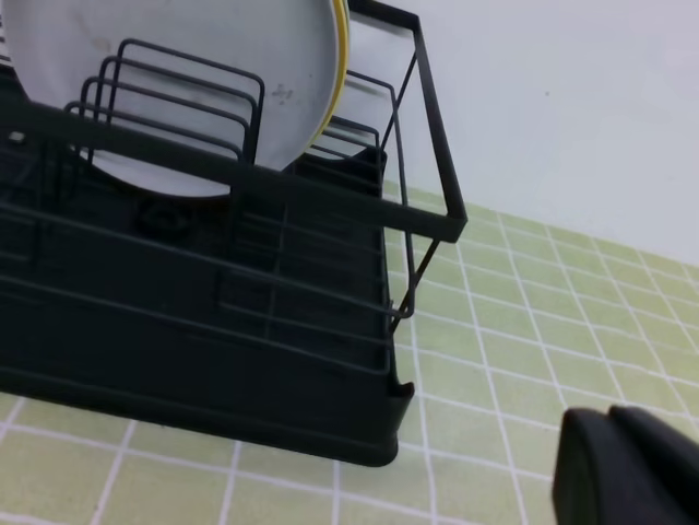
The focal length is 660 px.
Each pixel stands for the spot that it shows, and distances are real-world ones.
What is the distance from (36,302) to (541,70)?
0.399m

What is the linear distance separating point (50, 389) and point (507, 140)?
410 mm

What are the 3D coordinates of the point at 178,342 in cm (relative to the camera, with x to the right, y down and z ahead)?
(-7.4, 2.8, 31.1)

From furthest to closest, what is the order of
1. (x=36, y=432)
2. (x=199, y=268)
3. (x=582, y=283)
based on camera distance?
1. (x=582, y=283)
2. (x=199, y=268)
3. (x=36, y=432)

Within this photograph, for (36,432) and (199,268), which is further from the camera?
(199,268)

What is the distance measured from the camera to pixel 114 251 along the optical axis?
14.32 inches

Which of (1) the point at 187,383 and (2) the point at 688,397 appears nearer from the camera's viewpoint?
(1) the point at 187,383

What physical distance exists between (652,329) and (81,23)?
44.3cm

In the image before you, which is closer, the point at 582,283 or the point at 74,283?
the point at 74,283

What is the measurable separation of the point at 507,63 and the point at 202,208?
261 mm

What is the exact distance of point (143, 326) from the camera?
1.024 feet

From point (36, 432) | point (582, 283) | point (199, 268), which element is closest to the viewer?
point (36, 432)

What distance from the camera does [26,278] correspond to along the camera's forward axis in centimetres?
32.6

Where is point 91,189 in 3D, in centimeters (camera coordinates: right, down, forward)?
(-14.9, -5.6, 40.5)

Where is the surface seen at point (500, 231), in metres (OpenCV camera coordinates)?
(0.137, -0.043, 0.558)

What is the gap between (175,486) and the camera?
26.6cm

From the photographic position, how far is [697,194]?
57.6cm

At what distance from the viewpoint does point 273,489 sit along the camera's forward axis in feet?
0.921

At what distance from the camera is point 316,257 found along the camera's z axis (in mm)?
423

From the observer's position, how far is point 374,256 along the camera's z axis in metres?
0.444

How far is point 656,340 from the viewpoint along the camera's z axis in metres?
0.490

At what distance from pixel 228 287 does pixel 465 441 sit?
0.152 metres

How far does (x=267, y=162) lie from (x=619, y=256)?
13.29 inches
